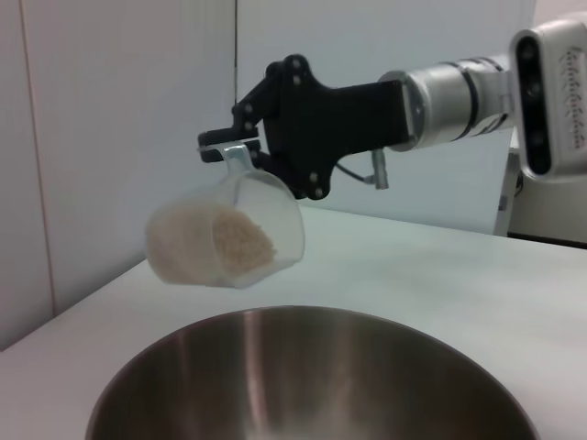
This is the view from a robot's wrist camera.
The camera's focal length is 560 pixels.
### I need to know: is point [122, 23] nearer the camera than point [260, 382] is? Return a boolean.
False

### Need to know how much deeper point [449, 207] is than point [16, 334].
Approximately 31.2 cm.

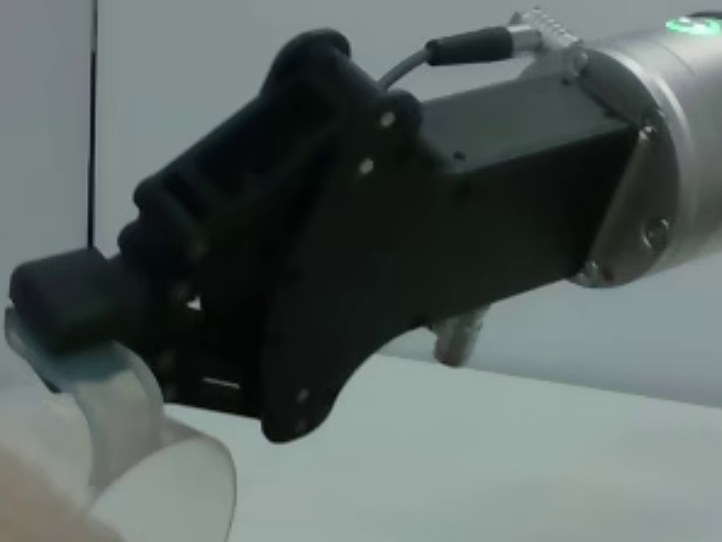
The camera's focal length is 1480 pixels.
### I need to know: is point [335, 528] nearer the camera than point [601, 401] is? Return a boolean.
True

